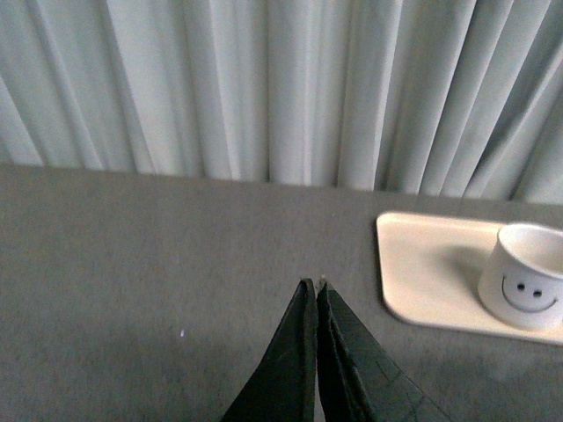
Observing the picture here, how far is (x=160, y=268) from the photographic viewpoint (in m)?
0.46

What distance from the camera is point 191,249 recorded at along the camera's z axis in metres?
0.50

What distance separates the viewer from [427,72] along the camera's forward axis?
52.2 centimetres

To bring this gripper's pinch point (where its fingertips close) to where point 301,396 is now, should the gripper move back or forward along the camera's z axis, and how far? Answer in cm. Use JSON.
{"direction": "back", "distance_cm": 4.2}

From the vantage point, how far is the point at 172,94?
2.020 feet

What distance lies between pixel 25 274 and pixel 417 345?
0.48 metres

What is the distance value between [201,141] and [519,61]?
50.8cm

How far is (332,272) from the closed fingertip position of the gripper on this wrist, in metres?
0.37

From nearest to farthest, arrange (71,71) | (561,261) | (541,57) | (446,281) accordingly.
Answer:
(561,261), (446,281), (541,57), (71,71)

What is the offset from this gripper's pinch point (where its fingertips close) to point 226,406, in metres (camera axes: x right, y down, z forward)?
(-0.057, 0.146, 0.205)

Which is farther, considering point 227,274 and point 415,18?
point 415,18

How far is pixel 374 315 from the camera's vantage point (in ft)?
1.31

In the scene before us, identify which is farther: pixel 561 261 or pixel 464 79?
pixel 464 79

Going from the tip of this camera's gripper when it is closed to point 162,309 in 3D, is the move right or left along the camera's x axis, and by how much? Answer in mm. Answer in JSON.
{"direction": "left", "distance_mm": 145}

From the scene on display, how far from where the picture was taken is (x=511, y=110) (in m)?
0.54

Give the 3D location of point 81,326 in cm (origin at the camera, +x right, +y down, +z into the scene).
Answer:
(-21.7, 12.0, 37.8)

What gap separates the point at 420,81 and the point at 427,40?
59 millimetres

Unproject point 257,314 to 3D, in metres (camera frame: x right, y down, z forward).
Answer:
(-0.027, 0.111, 0.397)

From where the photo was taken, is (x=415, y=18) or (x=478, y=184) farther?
(x=478, y=184)

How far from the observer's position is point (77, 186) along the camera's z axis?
0.65 m

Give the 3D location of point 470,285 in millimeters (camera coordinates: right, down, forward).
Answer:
(239, 88, 442)

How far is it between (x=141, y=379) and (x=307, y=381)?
1.056 ft

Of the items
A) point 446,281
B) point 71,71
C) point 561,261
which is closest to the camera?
point 561,261

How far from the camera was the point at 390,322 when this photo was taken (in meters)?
0.39

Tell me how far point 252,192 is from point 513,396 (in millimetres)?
471

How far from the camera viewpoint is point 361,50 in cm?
51.7
